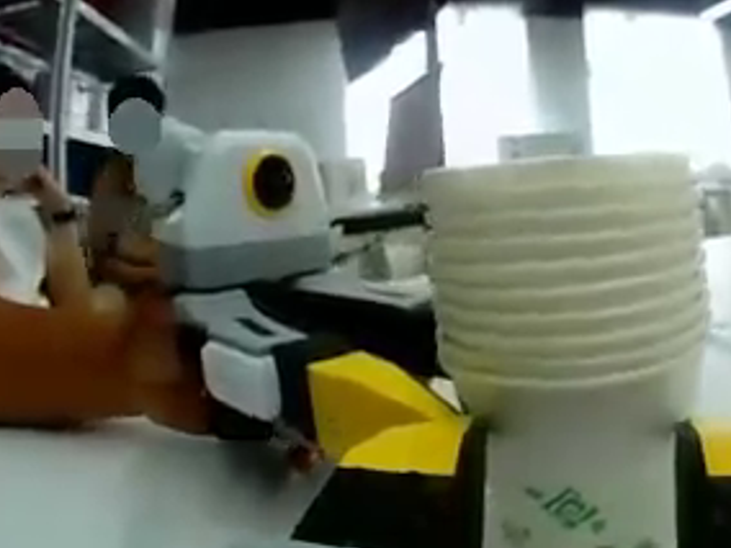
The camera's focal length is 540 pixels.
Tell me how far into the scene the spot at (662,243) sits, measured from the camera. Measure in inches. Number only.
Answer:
3.8
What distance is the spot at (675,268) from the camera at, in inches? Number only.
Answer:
3.9
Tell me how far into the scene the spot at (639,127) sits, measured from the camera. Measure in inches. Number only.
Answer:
190.3
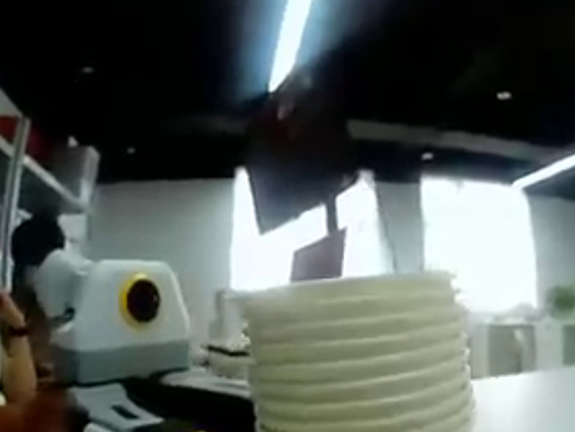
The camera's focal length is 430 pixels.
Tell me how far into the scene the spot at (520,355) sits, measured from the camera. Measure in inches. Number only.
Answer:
164.6
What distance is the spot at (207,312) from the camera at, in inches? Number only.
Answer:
188.9
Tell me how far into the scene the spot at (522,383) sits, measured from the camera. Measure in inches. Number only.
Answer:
28.8
